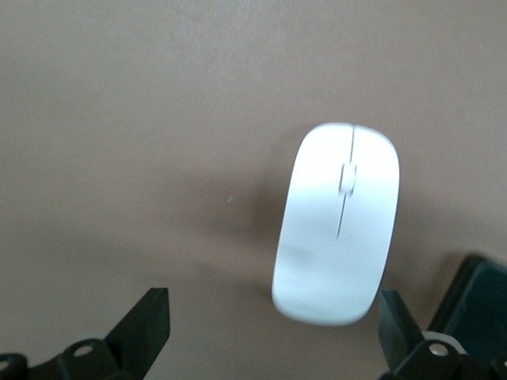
(1) Compared with the mouse seen at 339,224, which side edge of the frame is the phone seen at 505,316 closer to, left or right?
A: right
B: left
Solution: A
(2) If I flick the phone seen at 505,316 sideways toward whichever left-or-right border of the image is farthest, does it go right or left?
A: right
B: left
Solution: B
